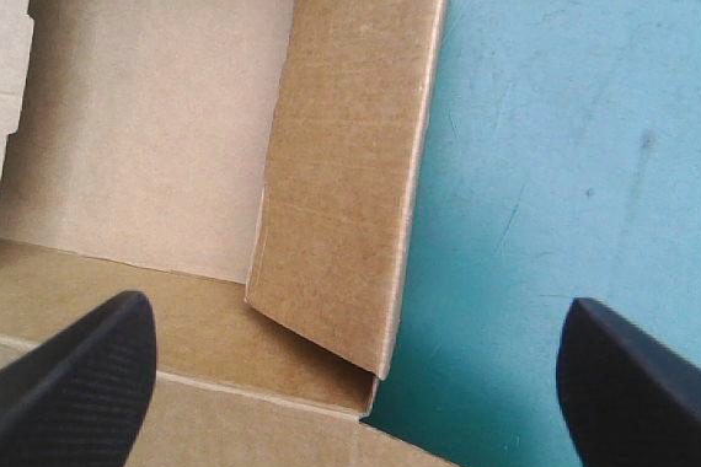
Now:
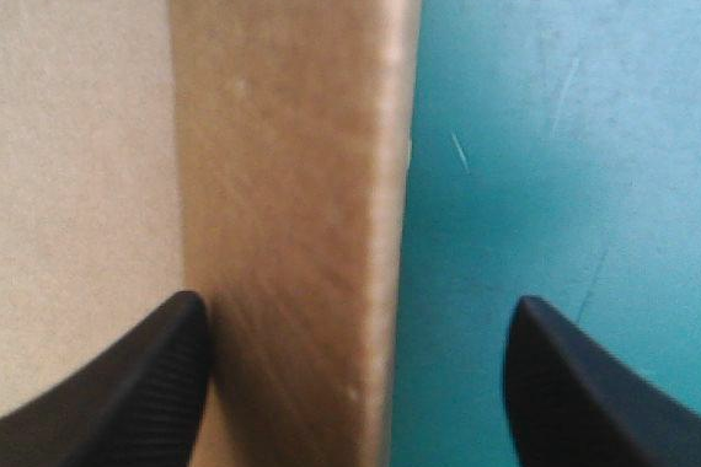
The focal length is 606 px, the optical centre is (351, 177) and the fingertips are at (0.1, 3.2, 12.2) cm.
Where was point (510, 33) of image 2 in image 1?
[481, 69]
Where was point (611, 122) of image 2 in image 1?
[527, 115]
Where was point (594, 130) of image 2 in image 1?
[519, 118]
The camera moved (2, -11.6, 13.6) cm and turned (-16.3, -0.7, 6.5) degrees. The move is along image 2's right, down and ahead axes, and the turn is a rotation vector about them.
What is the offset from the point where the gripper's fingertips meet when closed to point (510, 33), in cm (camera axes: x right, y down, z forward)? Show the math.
Match in image 1: (481, 69)
Lens distortion: small
Corrected for the turn = (481, 69) rotated by (16.3, 0.7, -6.5) degrees = (478, -141)
Disparity in y = -141 - 33 = -174 px
Pixels from centre = -141 - 177 = -318 px
Depth = (focal length × move down - pixels from centre × move ahead) / disparity = (606 × (-11.6) - (-318) × 13.6) / (-174) = (-7029.6 - (-4324.8)) / (-174) = -2704.8 / (-174) = 15.5 cm
Right of the camera = (x - centre x) × depth / focal length = (510 - 351) × 15.5 / 606 = 4.1 cm
Down from the camera = (y - centre y) × depth / focal length = (33 - 177) × 15.5 / 606 = -3.7 cm
From the fingertips = (right, down, depth) - fingertips = (4.1, -3.7, 15.5) - (0.1, 3.2, 12.2) = (4.0, -6.9, 3.3) cm
Would the fingertips close on that exact spot? no
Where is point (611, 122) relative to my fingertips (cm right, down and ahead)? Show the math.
Match in image 1: (527, 115)
Lens distortion: small
Corrected for the turn = (527, 115) rotated by (16.3, 0.7, -6.5) degrees = (530, -92)
Disparity in y = -92 - 122 = -214 px
Pixels from centre = -92 - 177 = -269 px
Depth = (focal length × move down - pixels from centre × move ahead) / disparity = (606 × (-11.6) - (-269) × 13.6) / (-214) = (-7029.6 - (-3658.4)) / (-214) = -3371.2 / (-214) = 15.8 cm
Right of the camera = (x - centre x) × depth / focal length = (611 - 351) × 15.8 / 606 = 6.8 cm
Down from the camera = (y - centre y) × depth / focal length = (122 - 177) × 15.8 / 606 = -1.4 cm
From the fingertips = (right, down, depth) - fingertips = (6.8, -1.4, 15.8) - (0.1, 3.2, 12.2) = (6.7, -4.6, 3.6) cm
Would the fingertips close on that exact spot? no
